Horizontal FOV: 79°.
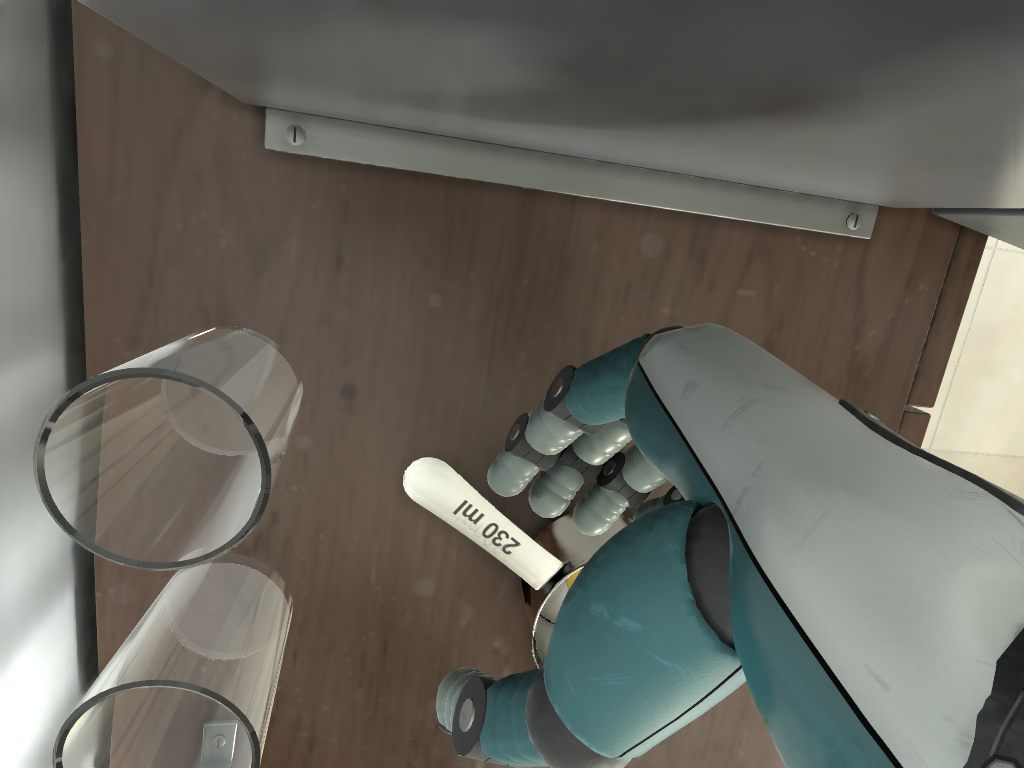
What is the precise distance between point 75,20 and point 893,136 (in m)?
0.277

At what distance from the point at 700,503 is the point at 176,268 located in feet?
0.797

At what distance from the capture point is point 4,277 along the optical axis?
0.223m

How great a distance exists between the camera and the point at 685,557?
9.5cm

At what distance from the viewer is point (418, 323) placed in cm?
28.3

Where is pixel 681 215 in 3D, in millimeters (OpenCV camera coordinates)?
(78, -78, 288)

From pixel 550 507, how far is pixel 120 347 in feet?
0.647

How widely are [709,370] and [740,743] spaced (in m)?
0.365

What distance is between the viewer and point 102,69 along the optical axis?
23.8 cm

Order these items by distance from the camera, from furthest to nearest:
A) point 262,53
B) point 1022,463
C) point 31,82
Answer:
point 1022,463 > point 31,82 > point 262,53

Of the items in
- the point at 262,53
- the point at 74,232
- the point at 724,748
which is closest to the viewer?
the point at 262,53

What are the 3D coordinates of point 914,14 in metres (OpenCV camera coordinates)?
(0.048, -0.044, 0.074)

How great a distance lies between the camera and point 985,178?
0.182 m

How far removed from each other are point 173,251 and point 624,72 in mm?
214

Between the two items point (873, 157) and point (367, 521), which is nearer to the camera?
point (873, 157)

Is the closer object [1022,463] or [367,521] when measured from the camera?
[367,521]

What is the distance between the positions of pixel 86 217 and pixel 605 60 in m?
0.233

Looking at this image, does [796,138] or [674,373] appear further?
[796,138]

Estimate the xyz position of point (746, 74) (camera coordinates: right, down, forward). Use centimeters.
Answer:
(4.1, -5.4, 10.9)

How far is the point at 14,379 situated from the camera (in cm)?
23.4

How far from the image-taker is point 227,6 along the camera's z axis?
0.112 m

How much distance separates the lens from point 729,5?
79 millimetres

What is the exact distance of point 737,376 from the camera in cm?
11.2
